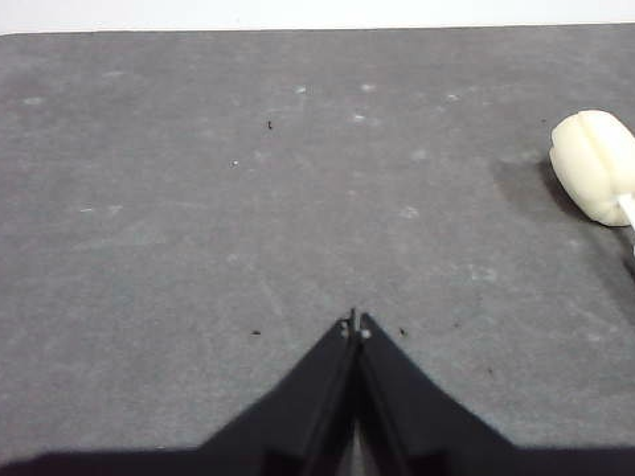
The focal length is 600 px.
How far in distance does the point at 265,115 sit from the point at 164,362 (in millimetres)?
281

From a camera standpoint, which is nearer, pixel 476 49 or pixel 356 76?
pixel 356 76

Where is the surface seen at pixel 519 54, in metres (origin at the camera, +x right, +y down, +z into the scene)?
(0.219, -0.200, 0.636)

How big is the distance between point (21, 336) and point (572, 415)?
0.255 m

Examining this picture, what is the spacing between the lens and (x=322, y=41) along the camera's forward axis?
67.6cm

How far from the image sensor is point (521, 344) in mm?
288

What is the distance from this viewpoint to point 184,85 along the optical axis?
22.35 inches

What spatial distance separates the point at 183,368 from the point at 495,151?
0.955 feet

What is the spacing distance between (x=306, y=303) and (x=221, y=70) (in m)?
0.361

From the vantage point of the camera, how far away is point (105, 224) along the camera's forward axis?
1.241ft

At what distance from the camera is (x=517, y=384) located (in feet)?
0.880

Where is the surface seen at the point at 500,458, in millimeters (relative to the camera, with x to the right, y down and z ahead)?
(17, 21, 57)

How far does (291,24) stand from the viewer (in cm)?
71.1

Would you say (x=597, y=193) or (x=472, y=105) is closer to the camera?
(x=597, y=193)

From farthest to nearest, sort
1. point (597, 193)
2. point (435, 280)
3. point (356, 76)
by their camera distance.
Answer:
point (356, 76), point (597, 193), point (435, 280)

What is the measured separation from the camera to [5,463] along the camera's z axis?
24.5 centimetres

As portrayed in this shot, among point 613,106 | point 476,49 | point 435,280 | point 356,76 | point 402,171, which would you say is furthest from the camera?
point 476,49

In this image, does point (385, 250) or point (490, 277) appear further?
point (385, 250)

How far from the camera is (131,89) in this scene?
558mm

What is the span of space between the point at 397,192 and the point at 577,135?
121mm

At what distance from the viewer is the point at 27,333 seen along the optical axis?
30.2 centimetres

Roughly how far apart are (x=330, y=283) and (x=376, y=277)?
0.087ft

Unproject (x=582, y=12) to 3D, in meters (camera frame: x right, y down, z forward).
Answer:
(0.329, -0.280, 0.720)
